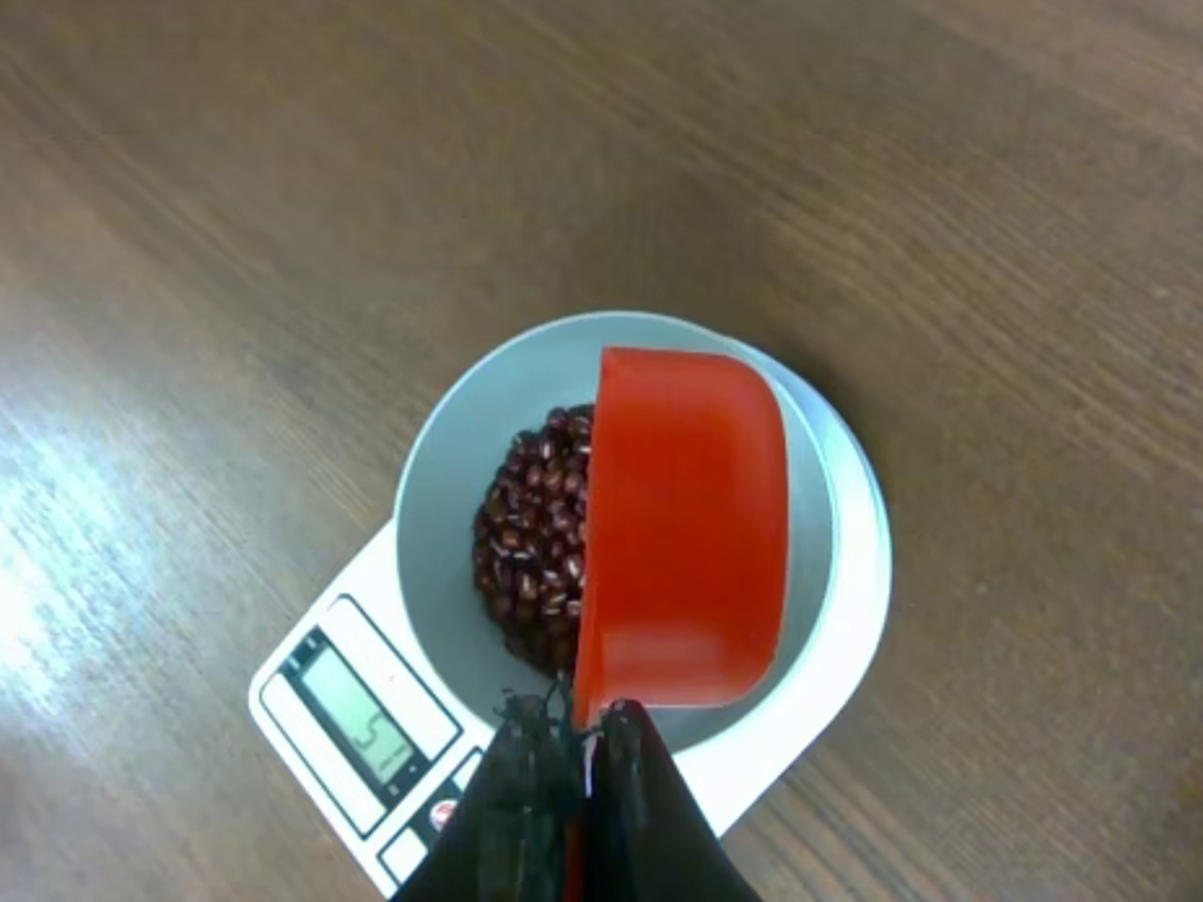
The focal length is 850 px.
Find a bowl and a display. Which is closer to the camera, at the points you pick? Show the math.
Bowl: at (532, 374), depth ~ 25.2 cm
Display: at (343, 695), depth ~ 30.0 cm
Comparison: 25.2 < 30.0
Closer to the camera: bowl
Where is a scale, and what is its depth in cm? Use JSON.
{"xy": [377, 737], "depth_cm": 29.4}
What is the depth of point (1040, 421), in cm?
28.2
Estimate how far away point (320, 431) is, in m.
0.348
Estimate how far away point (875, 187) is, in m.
0.315
